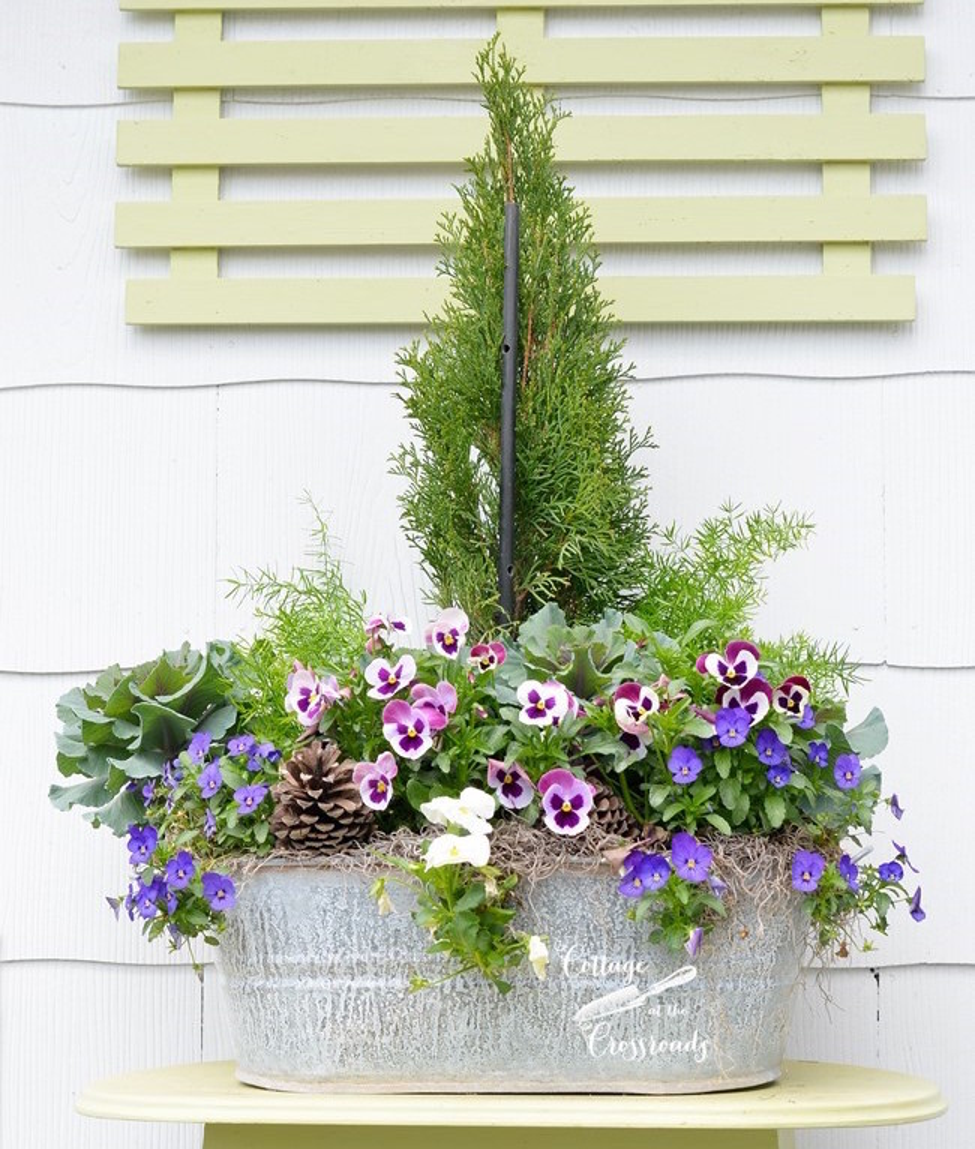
what depth is the green painted slat at (608, 219) at
[m]
=> 2.46m.
Tell me how far into the scene the pine cone at (318, 803) sits, measured from the camera. [m]
=> 1.93m.
If I'm looking through this camera, how far away is the galvanized metal tub at (483, 1034), in m?
=> 1.92m.
Would you say the black metal stake at (507, 417) sits under 1m away from the camera? Reply YES or NO.
=> NO.
I wonder if point (623, 252) is further away from the camera than point (713, 875). Reply YES or NO.
=> YES.
Point (159, 741): less than 5m from camera? Reply YES or NO.
=> YES.
